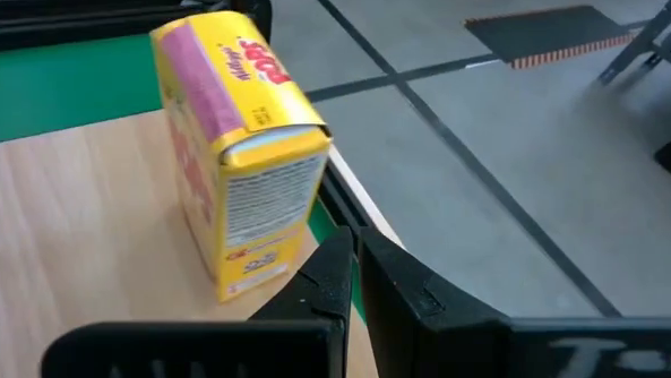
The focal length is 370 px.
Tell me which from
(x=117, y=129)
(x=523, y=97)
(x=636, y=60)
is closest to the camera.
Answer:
(x=117, y=129)

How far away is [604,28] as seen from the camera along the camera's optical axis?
2640mm

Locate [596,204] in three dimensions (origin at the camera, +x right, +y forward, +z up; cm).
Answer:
(110.8, 156.6, -6.4)

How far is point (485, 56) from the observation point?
210.2 cm

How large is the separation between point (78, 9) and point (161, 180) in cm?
27.0

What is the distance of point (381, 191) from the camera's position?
137.5 centimetres

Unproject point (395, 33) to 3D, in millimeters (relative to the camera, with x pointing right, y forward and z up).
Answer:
(337, 2055, 876)

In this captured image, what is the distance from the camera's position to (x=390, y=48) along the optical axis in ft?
6.439

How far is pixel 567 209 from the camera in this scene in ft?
4.948

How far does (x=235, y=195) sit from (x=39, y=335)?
0.137 metres

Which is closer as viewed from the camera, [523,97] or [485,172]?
[485,172]

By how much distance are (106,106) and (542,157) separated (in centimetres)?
177.4

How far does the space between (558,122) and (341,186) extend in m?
1.945

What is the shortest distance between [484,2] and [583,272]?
6.493 feet

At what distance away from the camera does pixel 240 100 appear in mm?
121

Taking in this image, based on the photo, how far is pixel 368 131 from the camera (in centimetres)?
154.6

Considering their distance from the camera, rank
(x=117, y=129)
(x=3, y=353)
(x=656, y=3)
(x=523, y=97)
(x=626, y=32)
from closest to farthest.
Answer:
(x=3, y=353)
(x=117, y=129)
(x=523, y=97)
(x=626, y=32)
(x=656, y=3)

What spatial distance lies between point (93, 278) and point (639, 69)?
311.6cm

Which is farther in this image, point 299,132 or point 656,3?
point 656,3

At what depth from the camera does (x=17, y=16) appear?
343 mm

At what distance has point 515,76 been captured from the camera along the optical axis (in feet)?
6.666

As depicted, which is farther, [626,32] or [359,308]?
[626,32]

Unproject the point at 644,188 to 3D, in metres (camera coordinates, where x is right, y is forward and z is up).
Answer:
(1.409, 1.686, 0.003)
